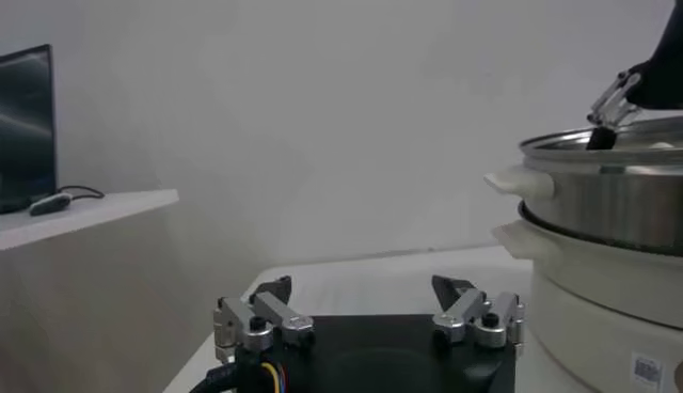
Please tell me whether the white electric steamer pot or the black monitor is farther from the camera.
The black monitor
